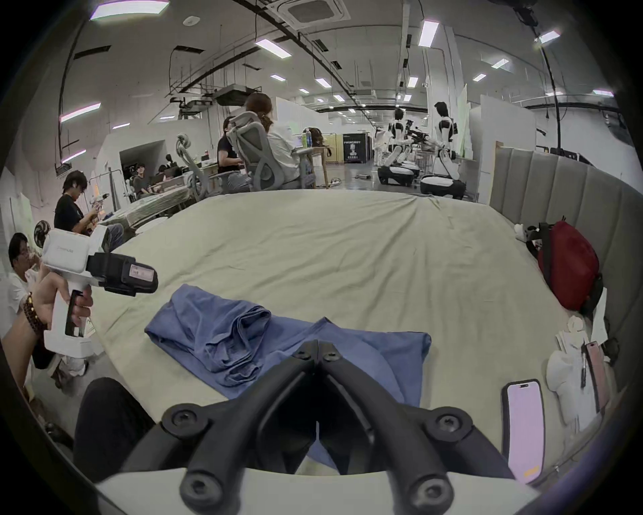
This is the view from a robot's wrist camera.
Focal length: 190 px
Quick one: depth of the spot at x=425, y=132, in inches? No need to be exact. approximately 83 in
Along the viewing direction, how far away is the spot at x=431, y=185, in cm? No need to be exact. approximately 240 cm
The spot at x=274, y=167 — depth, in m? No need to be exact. approximately 1.35 m
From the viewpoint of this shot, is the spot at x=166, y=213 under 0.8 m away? no
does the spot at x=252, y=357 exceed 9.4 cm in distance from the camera yes
